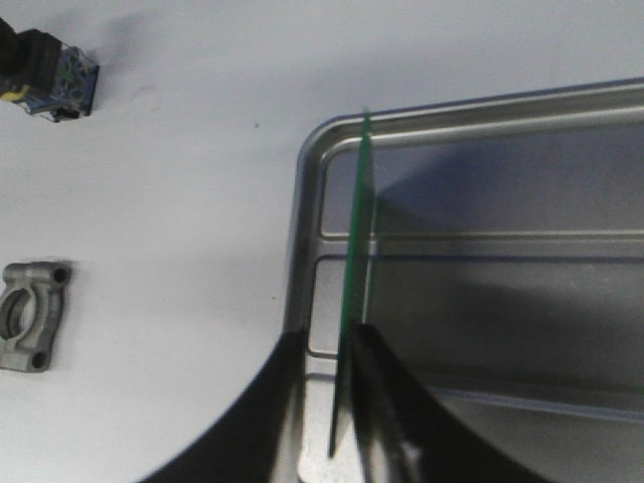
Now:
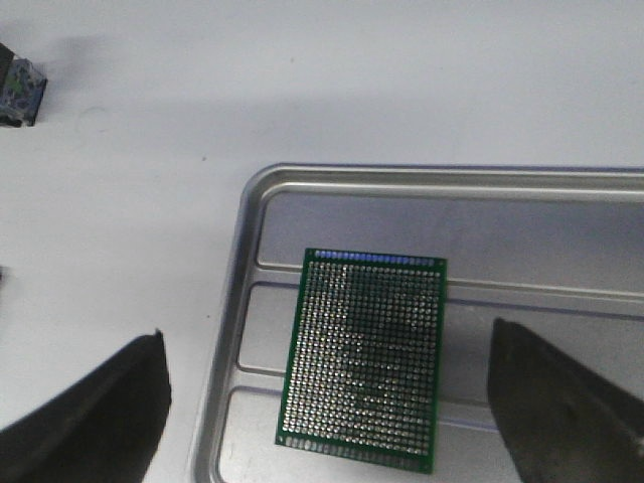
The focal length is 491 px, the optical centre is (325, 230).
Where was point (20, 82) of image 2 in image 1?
[72, 71]
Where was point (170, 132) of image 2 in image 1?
[220, 101]
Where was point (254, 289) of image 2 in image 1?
[320, 264]
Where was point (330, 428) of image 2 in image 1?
hidden
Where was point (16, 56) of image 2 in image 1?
[65, 45]
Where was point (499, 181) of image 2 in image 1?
[618, 101]
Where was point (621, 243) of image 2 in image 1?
out of view
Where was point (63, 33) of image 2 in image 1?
[110, 16]
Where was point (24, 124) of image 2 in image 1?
[81, 114]
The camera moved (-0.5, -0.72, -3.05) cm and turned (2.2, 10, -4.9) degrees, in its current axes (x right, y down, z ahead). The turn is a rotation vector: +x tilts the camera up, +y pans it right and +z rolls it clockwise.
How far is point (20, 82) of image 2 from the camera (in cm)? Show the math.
Match in image 1: (72, 71)
Lens distortion: small
Corrected for the turn = (72, 71) rotated by (-2.2, -10, 4.9) degrees = (-28, 48)
Shift in x = -28 - 20 = -48 px
Pixels from centre = -28 - 325 = -353 px
Depth = (focal length × move right - pixels from centre × move ahead) / shift = (491 × (-0.5) - (-353) × (-3.05)) / (-48) = (-245.5 - 1076.65) / (-48) = -1322.15 / (-48) = 27.5 cm
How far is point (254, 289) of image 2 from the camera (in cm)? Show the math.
Match in image 1: (320, 264)
Lens distortion: small
Corrected for the turn = (320, 264) rotated by (-2.2, -10, 4.9) degrees = (229, 280)
Shift in x = 229 - 254 = -25 px
Pixels from centre = 229 - 325 = -96 px
Depth = (focal length × move right - pixels from centre × move ahead) / shift = (491 × (-0.5) - (-96) × (-3.05)) / (-25) = (-245.5 - 292.8) / (-25) = -538.3 / (-25) = 21.5 cm
